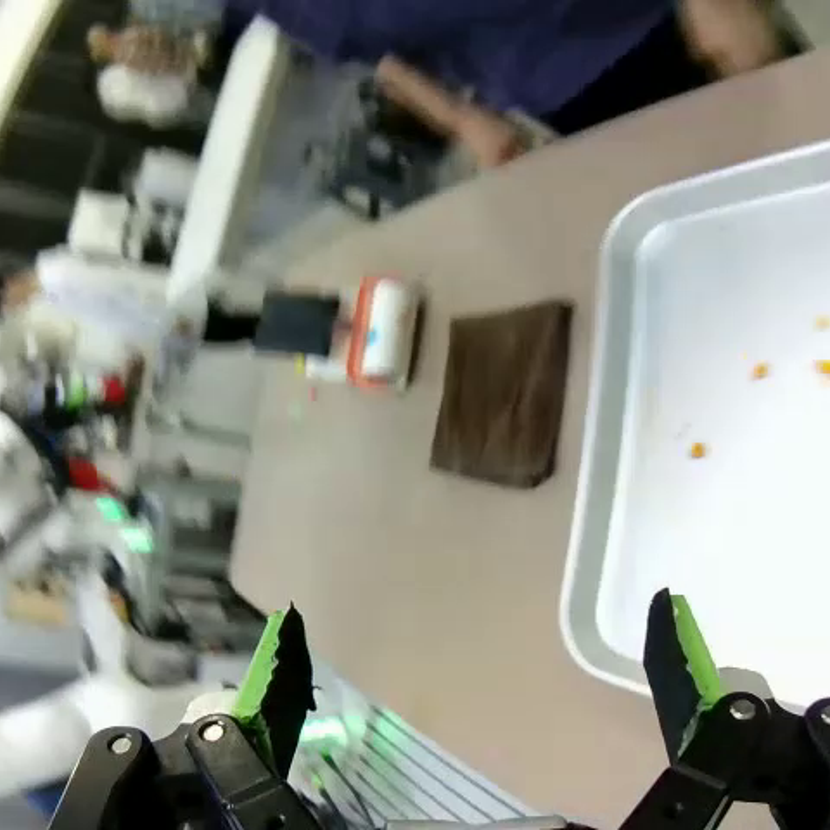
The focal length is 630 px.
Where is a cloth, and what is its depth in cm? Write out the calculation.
Position in the image: (500, 415)
Edges: (489, 481), (515, 310)
Size in pixels = sqrt((515 - 489)**2 + (481 - 310)**2) = 173 px
Real size ~ 15.6 cm
Depth = focal length * real size / size in pixels = 630 * 15.6 / 173 = 56.8 cm
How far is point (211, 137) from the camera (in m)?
2.13
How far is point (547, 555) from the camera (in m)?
0.48
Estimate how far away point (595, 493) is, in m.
0.43
